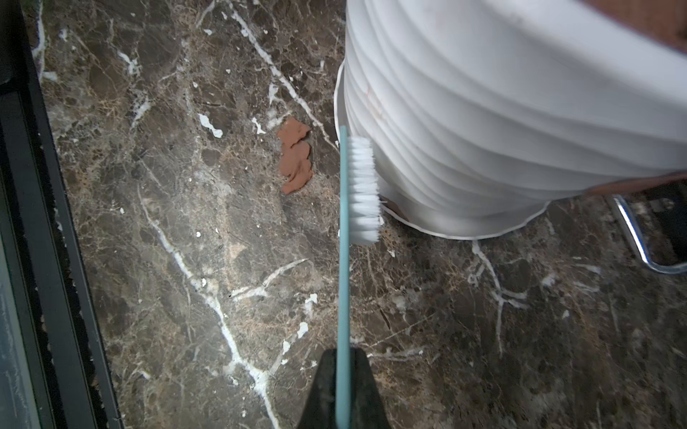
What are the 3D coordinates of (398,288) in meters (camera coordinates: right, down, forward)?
(0.051, 0.056, 0.214)

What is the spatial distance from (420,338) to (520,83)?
0.645 feet

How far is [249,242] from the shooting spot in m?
0.216

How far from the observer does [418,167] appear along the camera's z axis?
0.128 m

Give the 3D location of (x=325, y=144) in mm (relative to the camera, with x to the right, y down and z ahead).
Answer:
(-14, -68, 229)

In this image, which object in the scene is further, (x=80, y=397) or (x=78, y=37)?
(x=78, y=37)

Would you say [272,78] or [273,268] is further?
[272,78]

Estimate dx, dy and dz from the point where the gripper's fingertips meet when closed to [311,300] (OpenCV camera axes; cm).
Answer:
(-2.6, 1.5, 11.6)

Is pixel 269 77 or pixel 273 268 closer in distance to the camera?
pixel 273 268

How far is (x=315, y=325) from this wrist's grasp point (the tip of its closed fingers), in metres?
0.120

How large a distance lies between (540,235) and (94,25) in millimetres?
471

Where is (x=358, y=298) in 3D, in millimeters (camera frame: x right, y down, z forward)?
(16, 64, 212)

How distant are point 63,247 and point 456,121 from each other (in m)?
0.321

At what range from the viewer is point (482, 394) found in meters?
0.205

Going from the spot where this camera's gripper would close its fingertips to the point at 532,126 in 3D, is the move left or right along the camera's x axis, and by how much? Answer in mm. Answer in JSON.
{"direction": "right", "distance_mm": 56}

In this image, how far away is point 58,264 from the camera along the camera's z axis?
210 mm

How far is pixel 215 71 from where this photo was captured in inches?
9.23

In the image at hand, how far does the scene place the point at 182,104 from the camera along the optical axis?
0.754ft

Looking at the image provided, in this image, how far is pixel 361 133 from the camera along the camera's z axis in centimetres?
15.0

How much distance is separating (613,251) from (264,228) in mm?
323

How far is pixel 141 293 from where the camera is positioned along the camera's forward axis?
0.209 m

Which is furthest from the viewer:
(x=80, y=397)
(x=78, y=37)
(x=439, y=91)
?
(x=78, y=37)

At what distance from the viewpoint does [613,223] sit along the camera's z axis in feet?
0.742

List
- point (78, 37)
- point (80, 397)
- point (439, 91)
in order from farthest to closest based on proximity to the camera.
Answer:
point (78, 37) > point (80, 397) > point (439, 91)

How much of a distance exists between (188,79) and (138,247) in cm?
15.5

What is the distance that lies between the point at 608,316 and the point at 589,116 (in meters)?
0.257

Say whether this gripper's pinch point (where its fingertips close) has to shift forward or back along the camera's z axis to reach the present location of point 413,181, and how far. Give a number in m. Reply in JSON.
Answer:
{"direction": "forward", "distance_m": 0.047}
